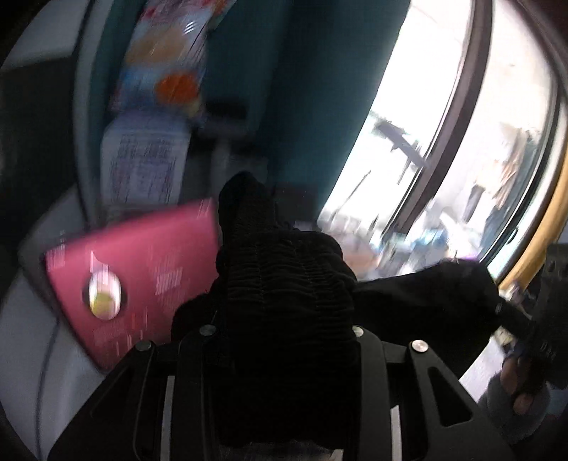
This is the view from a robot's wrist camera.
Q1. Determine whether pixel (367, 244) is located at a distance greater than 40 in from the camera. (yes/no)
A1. no

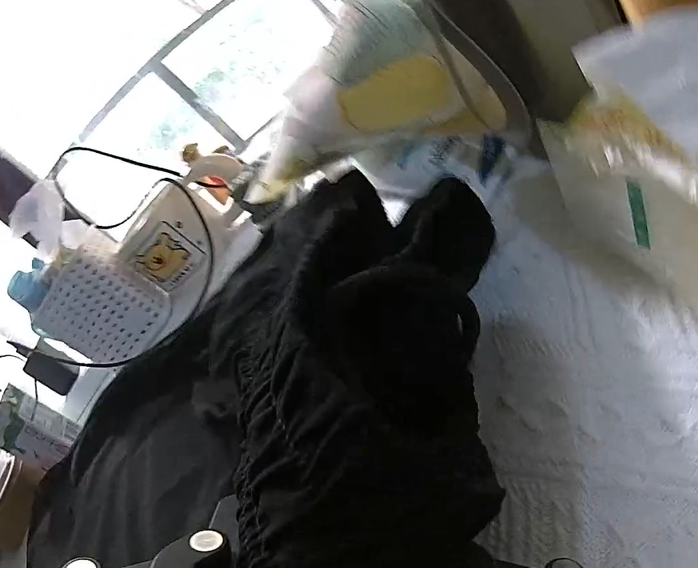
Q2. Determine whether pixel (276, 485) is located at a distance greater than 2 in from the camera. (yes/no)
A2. yes

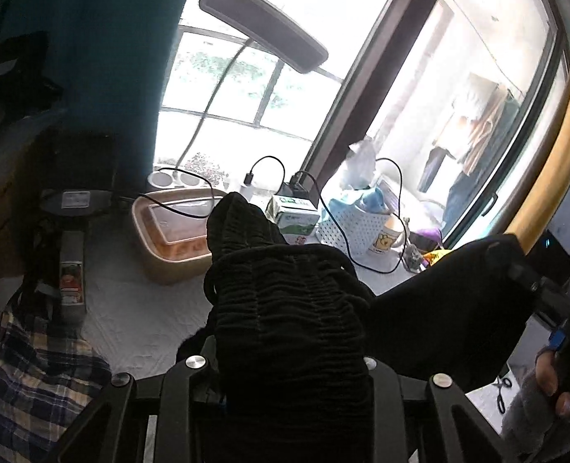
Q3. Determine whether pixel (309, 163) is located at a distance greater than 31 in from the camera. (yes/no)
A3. no

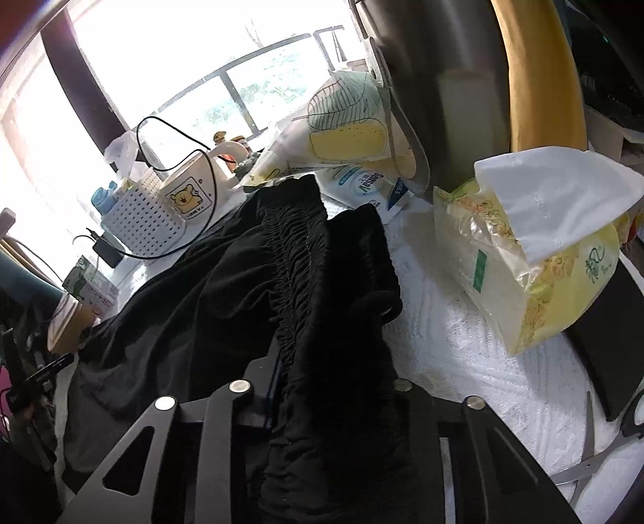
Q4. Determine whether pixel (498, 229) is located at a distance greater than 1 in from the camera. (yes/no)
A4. yes

